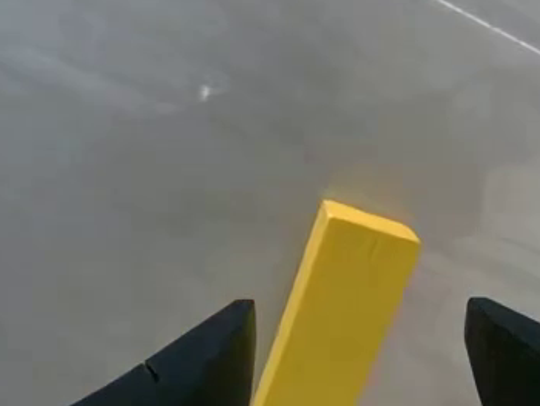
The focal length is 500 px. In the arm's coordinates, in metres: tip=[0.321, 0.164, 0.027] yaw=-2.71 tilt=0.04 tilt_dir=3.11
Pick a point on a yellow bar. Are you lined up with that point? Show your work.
Yellow bar: pixel (332, 337)
Spot straight below the gripper: (367, 297)
Offset right in the picture ≈ -0.008 m
Offset up in the picture ≈ -0.011 m
Picture right, in the arm's axes = (cos(yaw), sin(yaw)) = (cos(-2.71), sin(-2.71)) = (-0.908, -0.418)
Picture up, in the arm's axes = (-sin(yaw), cos(yaw)) = (0.418, -0.908)
Move = offset right × picture right + offset up × picture up = -0.008 × (-0.908, -0.418) + (-0.011) × (0.418, -0.908) = (0.003, 0.013) m
Target = tip + move = (0.321, 0.164) + (0.003, 0.013) = (0.324, 0.177) m
Length of the move = √(0.003² + 0.013²) = 0.013 m
Lined up (within 0.02 m)? 0.013 < 0.02, so yes
